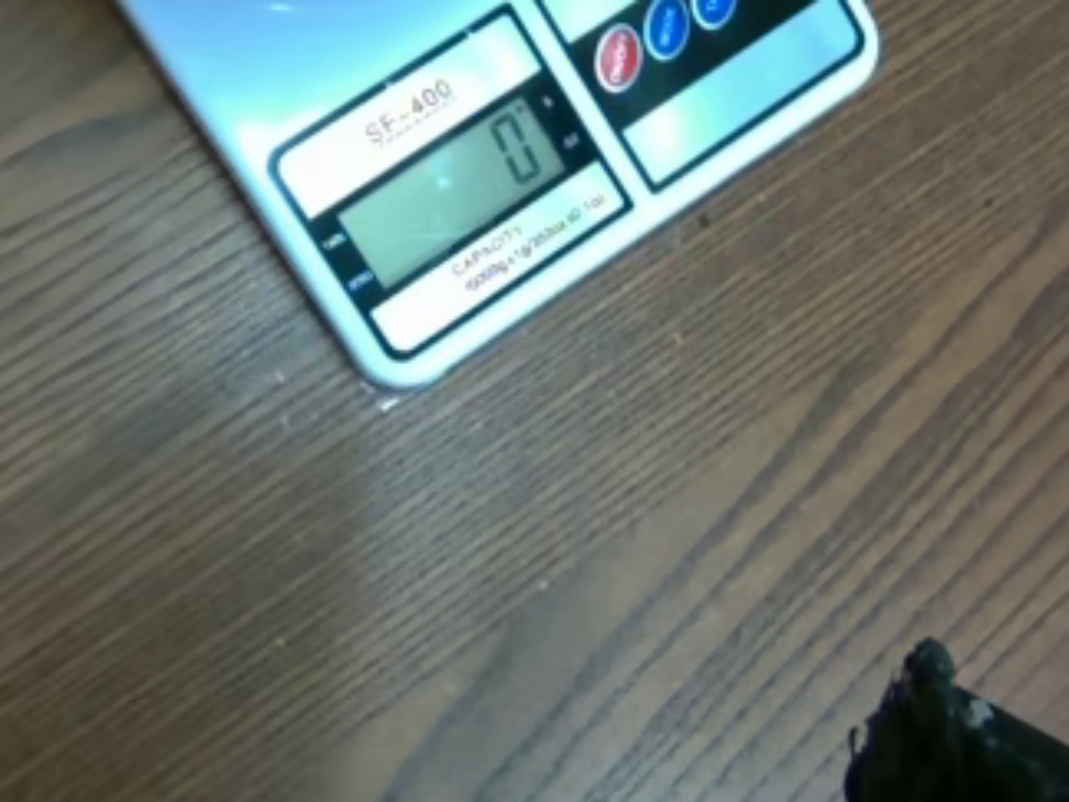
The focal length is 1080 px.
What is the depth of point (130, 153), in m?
0.257
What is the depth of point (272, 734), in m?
0.249
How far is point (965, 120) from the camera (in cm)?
27.8
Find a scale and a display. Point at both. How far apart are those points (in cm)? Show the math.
Scale: pixel (486, 57), depth ≈ 24.6 cm
Display: pixel (473, 179), depth ≈ 24.7 cm
Gap across the image ≈ 2.8 cm
Depth gap = 24.7 − 24.6 = 0.1 cm
Distance = √(gap across the image² + depth gap²) = √(2.8² + 0.1²) = 2.8 cm
